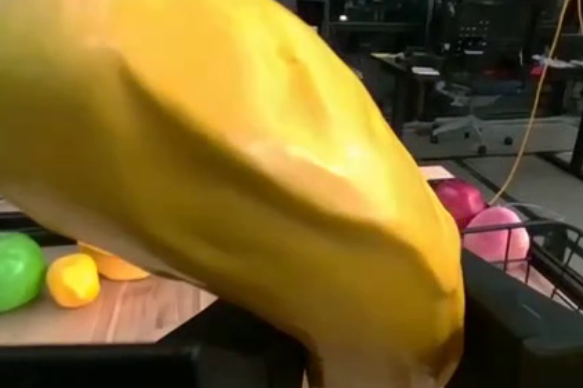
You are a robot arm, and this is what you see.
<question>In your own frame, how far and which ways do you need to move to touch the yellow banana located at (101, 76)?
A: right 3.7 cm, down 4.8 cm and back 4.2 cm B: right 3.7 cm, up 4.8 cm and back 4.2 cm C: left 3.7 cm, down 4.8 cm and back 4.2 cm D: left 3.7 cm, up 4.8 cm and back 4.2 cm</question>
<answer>D: left 3.7 cm, up 4.8 cm and back 4.2 cm</answer>
